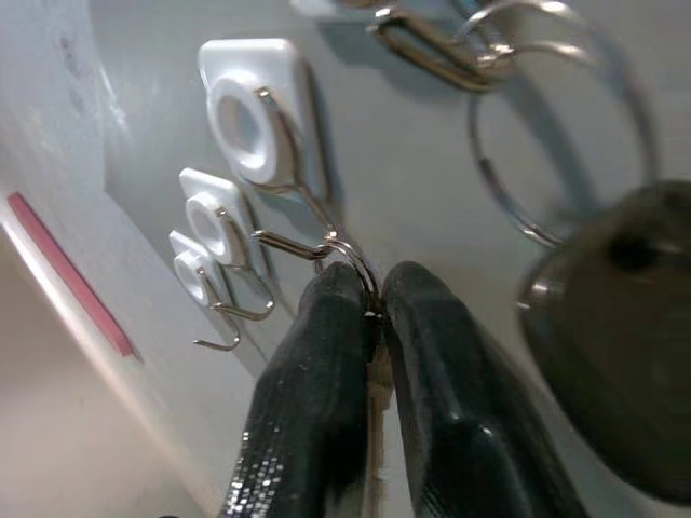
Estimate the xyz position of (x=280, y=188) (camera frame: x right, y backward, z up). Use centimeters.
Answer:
(-1.8, -11.9, 1.8)

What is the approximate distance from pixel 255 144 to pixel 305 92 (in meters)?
0.024

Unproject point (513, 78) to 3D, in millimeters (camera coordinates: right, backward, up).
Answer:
(25, -64, 26)

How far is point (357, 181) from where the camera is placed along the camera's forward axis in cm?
10.2

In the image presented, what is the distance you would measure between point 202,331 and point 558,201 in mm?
250

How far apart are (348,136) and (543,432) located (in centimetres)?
6.9

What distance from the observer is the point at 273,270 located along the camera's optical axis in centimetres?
15.6

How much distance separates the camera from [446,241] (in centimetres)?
8.7

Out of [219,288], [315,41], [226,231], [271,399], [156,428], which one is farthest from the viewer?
[156,428]

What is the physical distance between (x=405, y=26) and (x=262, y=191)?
74 millimetres

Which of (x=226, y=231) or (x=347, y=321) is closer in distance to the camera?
(x=347, y=321)

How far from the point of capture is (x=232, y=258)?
0.531ft

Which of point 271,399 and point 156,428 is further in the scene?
point 156,428

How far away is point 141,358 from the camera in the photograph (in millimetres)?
593

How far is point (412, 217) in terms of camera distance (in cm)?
9.3

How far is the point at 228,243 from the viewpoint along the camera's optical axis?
15.7 centimetres

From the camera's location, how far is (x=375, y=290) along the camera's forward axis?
111mm
